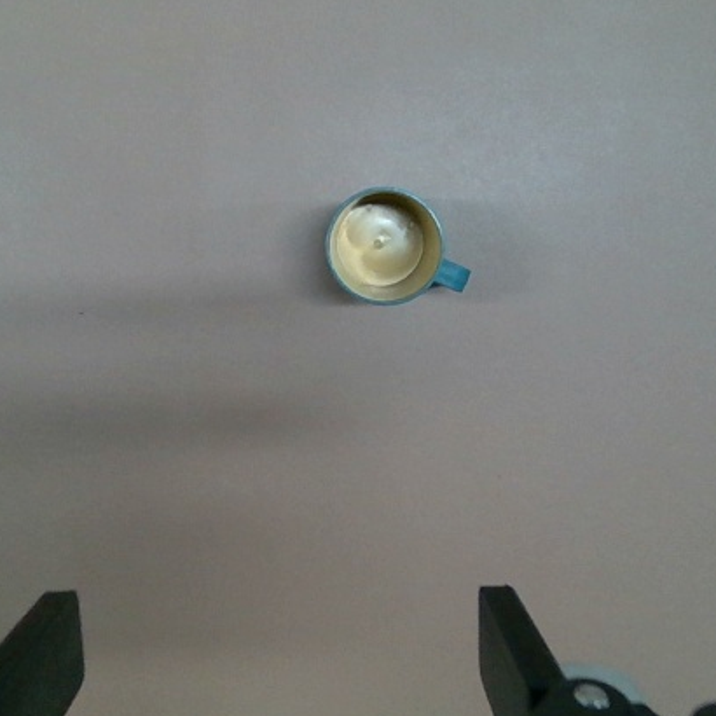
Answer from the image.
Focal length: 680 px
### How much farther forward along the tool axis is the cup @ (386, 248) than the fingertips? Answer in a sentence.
Depth-wise, along the approach, the cup @ (386, 248) lies in front of the fingers by 41.2 cm.

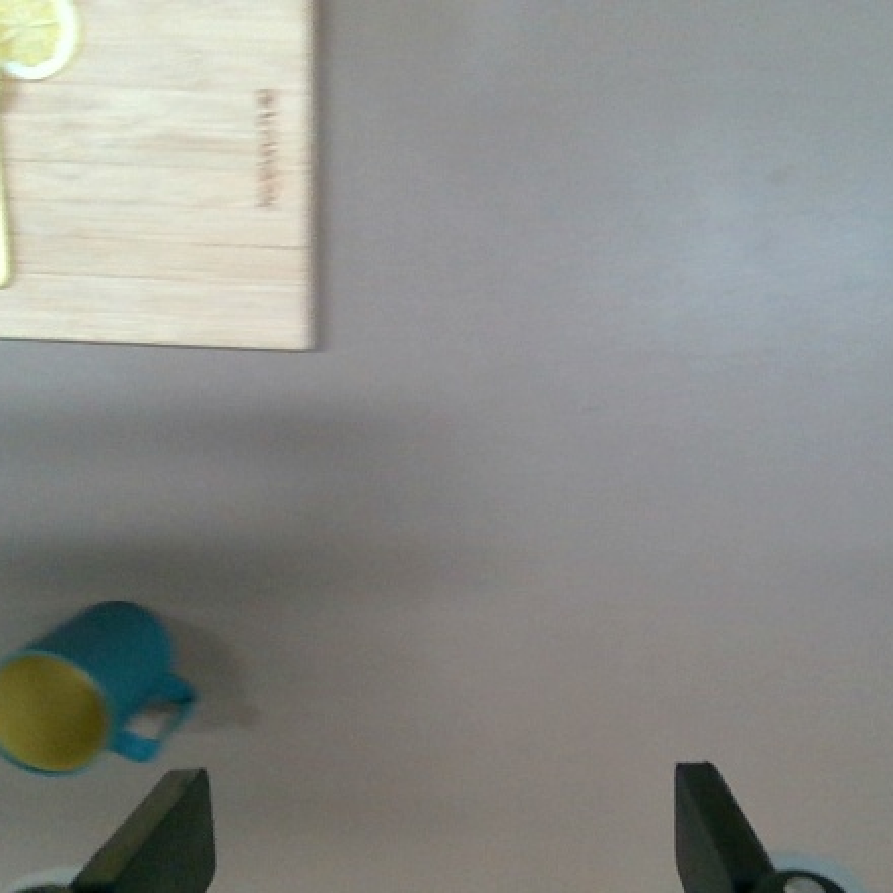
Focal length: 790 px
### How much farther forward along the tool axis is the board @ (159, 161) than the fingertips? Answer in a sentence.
Depth-wise, along the approach, the board @ (159, 161) lies in front of the fingers by 33.8 cm.

